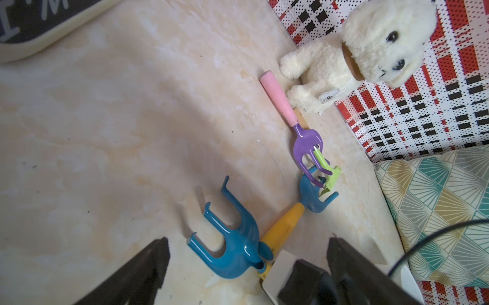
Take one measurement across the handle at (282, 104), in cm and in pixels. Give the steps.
True size ≈ 10.1 cm
Edge pixels: (264, 73), (294, 125)
Apparent size = √((294 − 264)² + (125 − 73)²) = 60 px
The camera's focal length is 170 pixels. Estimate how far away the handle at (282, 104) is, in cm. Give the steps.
Distance = focal length × true size ÷ apparent size = 170 × 10.1 ÷ 60 = 28.6 cm
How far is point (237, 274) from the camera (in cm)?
19.5
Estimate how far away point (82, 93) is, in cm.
15.0
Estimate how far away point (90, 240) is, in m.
0.132
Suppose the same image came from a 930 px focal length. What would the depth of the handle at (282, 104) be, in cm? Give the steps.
Distance = focal length × true size ÷ apparent size = 930 × 10.1 ÷ 60 = 156.6 cm
